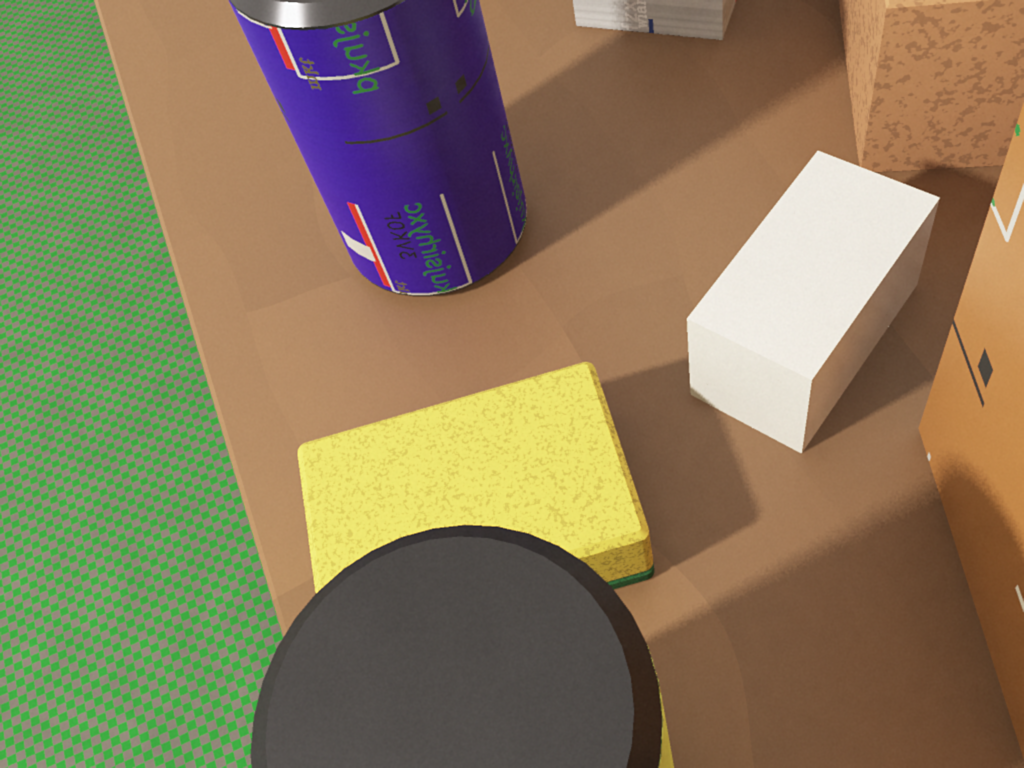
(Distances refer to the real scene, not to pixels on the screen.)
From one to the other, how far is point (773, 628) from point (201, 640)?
110.7cm

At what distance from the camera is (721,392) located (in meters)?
0.310

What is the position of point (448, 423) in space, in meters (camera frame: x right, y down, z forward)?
(-0.018, 0.011, 0.297)

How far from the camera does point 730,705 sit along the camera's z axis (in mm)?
273

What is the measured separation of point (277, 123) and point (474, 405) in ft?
0.613

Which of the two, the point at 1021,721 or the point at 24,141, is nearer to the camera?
the point at 1021,721

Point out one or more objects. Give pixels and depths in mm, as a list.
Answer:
- sponge (483, 475): 286 mm

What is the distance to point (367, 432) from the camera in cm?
30.0

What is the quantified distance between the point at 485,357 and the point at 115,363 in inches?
51.37

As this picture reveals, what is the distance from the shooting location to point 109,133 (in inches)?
70.59

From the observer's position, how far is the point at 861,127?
1.154 ft

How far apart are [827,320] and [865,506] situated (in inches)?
2.19

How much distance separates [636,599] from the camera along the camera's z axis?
292 mm

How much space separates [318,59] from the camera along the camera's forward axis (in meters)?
0.271

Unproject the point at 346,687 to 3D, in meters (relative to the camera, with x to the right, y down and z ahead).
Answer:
(-0.026, 0.048, 0.166)

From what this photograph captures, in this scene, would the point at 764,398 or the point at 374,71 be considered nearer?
the point at 374,71

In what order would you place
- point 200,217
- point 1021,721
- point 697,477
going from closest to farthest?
1. point 1021,721
2. point 697,477
3. point 200,217

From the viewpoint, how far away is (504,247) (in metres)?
0.354
